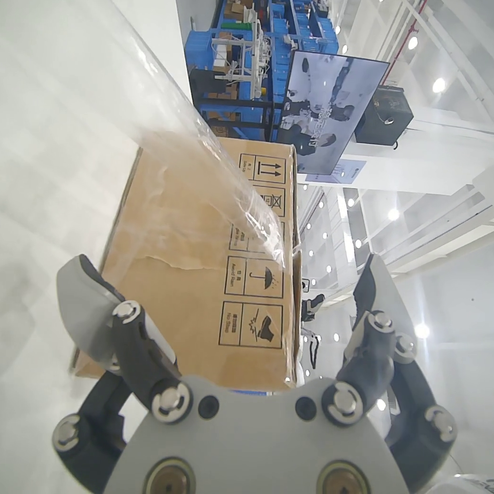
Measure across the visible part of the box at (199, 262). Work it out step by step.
True size ≈ 16.5 cm
Endpoints: (104, 260), (300, 266)
Size in the image = sqrt((300 - 104)^2 + (266 - 260)^2) = 196 px
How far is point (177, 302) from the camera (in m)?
0.175
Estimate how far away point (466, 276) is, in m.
3.954
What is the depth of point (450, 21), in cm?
313.3
